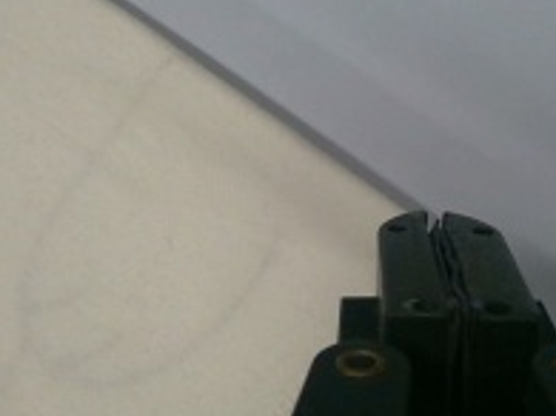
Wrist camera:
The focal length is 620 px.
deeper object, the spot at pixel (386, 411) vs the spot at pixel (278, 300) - the spot at pixel (278, 300)
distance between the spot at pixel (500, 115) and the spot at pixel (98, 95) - 4.0 inches
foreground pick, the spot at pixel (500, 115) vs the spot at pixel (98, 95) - the spot at pixel (500, 115)
